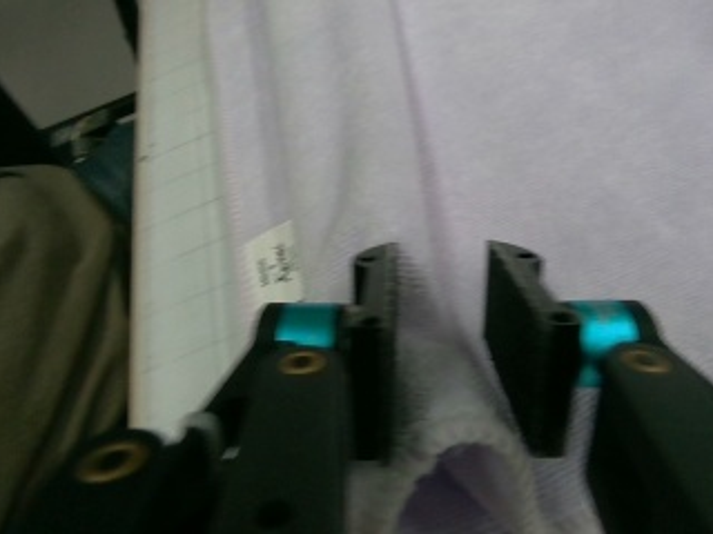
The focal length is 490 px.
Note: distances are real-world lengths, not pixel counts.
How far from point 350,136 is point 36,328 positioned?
0.192m

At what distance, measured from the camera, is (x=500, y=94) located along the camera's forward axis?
164mm

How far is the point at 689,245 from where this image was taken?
4.63 inches

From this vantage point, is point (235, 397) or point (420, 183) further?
point (420, 183)

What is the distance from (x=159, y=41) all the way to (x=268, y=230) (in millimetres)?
162

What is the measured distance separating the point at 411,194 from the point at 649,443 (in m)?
0.094

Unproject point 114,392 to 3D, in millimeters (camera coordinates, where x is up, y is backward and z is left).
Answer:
(-64, -256, 123)

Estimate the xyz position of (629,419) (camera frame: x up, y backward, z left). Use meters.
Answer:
(-0.019, -0.058, -0.034)

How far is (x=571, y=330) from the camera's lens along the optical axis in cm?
7.1

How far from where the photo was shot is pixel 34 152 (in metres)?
0.447

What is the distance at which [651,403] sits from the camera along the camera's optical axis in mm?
57

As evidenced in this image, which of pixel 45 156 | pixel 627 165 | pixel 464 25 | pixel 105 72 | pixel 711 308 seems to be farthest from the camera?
pixel 105 72

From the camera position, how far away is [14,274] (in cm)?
25.4

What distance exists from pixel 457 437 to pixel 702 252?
87mm

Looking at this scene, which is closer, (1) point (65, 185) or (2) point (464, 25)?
(2) point (464, 25)

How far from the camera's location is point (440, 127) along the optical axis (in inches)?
6.43

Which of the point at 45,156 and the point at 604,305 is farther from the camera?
the point at 45,156

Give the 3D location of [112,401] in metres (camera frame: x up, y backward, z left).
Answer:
(-0.069, -0.255, 0.123)

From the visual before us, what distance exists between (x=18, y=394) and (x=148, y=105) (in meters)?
0.147

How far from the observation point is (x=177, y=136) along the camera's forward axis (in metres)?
0.209

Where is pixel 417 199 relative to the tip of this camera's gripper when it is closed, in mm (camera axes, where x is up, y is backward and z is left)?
(25, -22, 0)

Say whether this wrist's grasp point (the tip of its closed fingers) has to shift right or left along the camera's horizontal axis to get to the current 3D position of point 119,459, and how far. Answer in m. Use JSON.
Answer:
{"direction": "left", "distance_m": 0.044}

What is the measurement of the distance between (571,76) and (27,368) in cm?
26.7

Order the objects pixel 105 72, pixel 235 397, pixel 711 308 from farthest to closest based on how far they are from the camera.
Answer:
pixel 105 72
pixel 711 308
pixel 235 397

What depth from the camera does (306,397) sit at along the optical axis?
6.2cm

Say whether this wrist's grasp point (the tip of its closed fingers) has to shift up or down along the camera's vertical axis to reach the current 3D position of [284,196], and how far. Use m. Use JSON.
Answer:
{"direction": "up", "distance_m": 0.031}

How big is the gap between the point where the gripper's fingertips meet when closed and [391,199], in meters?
0.034
